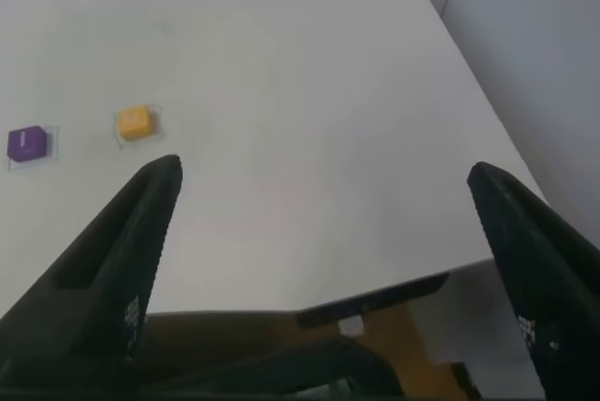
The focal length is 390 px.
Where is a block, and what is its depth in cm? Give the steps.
Pixel: (28, 140)
Edges: (24, 129), (30, 160)
Size in pixels = √((30 − 24)² + (160 − 129)²) = 32 px
Real size ≈ 3.3 cm
Depth = focal length × real size ÷ size in pixels = 390 × 3.3 ÷ 32 = 40.2 cm
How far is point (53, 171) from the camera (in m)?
0.386
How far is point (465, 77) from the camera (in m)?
0.418
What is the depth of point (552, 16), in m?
0.335
